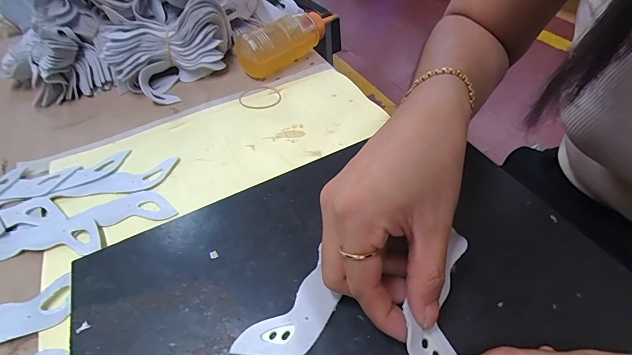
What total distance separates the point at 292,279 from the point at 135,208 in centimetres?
16.1

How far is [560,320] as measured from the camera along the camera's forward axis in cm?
19.1

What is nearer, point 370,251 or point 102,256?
point 370,251

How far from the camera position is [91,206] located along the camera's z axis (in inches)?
11.66

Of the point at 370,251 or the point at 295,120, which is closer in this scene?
the point at 370,251

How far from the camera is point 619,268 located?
20.6 centimetres

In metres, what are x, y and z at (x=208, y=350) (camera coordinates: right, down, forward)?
(-0.060, 0.096, 0.194)

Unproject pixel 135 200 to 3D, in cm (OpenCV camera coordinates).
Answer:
(-15.3, 1.9, 29.9)

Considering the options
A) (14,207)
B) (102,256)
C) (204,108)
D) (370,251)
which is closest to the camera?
(370,251)

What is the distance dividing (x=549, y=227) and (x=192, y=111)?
0.342 metres

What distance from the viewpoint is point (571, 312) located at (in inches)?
7.62

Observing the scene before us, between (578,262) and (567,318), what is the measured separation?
0.039 m

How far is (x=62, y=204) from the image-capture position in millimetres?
303

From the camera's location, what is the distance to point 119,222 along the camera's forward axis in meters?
0.288

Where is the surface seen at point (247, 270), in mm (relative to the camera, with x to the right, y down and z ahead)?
(-44, 60, 227)

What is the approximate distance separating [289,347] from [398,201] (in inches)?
3.87

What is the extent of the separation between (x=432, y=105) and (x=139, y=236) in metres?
0.215

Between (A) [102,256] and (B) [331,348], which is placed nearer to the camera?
(B) [331,348]

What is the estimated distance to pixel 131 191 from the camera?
0.304 meters

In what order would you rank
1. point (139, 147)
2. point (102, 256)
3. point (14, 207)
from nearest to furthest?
point (102, 256), point (14, 207), point (139, 147)

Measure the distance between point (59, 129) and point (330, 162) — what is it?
1.016 ft

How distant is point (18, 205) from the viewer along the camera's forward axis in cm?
29.6

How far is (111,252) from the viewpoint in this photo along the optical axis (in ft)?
0.795
